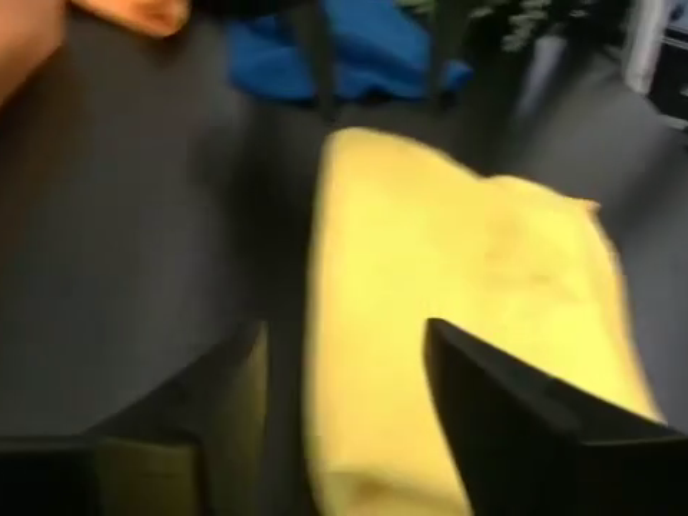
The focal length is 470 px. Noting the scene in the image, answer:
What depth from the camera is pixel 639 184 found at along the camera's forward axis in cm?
37.8

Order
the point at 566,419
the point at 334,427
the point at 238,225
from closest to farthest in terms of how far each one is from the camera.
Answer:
the point at 566,419 < the point at 334,427 < the point at 238,225

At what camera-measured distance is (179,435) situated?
0.056 meters

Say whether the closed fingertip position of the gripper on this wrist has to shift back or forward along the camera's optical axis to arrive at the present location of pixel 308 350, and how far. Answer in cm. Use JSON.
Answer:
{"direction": "forward", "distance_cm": 8.9}

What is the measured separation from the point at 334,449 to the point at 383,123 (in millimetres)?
236

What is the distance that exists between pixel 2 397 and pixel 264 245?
0.406 ft

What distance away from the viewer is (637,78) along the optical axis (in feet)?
1.674

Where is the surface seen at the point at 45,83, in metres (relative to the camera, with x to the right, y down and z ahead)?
(-0.173, -0.101, 0.254)

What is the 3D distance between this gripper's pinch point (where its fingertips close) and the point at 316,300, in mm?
91

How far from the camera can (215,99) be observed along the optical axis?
11.45 inches

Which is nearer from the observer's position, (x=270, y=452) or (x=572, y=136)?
(x=270, y=452)

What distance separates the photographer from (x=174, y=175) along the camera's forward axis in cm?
23.9

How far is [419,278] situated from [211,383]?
0.163m

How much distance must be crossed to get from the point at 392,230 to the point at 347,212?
0.025 m

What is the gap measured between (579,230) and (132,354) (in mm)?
247

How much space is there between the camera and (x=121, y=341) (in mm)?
175

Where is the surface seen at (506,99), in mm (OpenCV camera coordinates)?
(137, -135, 407)

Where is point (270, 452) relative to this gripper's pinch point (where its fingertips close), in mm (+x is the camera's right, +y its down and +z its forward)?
(-28, 51, 58)

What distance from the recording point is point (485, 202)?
0.878 ft

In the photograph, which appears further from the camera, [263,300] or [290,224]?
[290,224]

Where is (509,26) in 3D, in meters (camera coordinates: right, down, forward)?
(0.157, -0.221, 0.457)

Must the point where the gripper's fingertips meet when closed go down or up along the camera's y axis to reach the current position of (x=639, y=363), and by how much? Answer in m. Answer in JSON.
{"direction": "down", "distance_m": 0.035}

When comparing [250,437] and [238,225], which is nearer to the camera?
[250,437]

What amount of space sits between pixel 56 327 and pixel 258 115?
0.588ft

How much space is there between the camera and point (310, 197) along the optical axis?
0.260 metres

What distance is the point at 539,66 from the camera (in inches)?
18.67

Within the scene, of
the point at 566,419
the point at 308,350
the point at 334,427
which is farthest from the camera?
the point at 308,350
